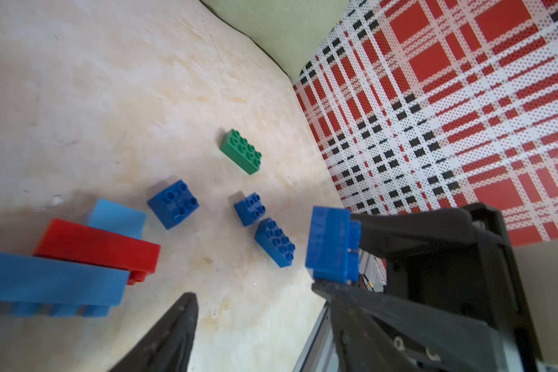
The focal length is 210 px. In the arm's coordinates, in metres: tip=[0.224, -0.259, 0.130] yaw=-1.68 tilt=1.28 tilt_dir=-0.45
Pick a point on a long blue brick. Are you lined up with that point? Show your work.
Long blue brick: pixel (275, 243)
Where the gripper would land if lowered straight down: (145, 324)
Gap right in the picture ≈ 0.132 m
Gap up in the picture ≈ 0.094 m
Picture right, in the arm's axes = (cos(yaw), sin(yaw)) = (cos(-1.68), sin(-1.68)) = (-0.109, -0.994)
Picture up, in the arm's axes = (-sin(yaw), cos(yaw)) = (0.994, -0.109)
Move = gap right × picture right + gap up × picture up = 0.132 × (-0.109, -0.994) + 0.094 × (0.994, -0.109) = (0.079, -0.141) m
Goal = tip + move = (0.224, -0.259) + (0.079, -0.141) = (0.303, -0.400) m
Length of the move = √(0.079² + (-0.141)²) = 0.162 m
Lined up (within 0.02 m)? 0.162 ≥ 0.02, so no
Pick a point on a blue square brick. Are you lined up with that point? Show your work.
Blue square brick: pixel (330, 245)
Where the gripper would land if lowered straight down: (145, 324)
Gap right in the picture ≈ 0.018 m
Gap up in the picture ≈ 0.022 m
Picture right, in the arm's axes = (cos(yaw), sin(yaw)) = (cos(-1.68), sin(-1.68)) = (-0.109, -0.994)
Picture up, in the arm's axes = (-sin(yaw), cos(yaw)) = (0.994, -0.109)
Move = gap right × picture right + gap up × picture up = 0.018 × (-0.109, -0.994) + 0.022 × (0.994, -0.109) = (0.020, -0.020) m
Goal = tip + move = (0.224, -0.259) + (0.020, -0.020) = (0.244, -0.279) m
Length of the move = √(0.020² + (-0.020)²) = 0.028 m
Lined up (within 0.02 m)? 0.028 ≥ 0.02, so no
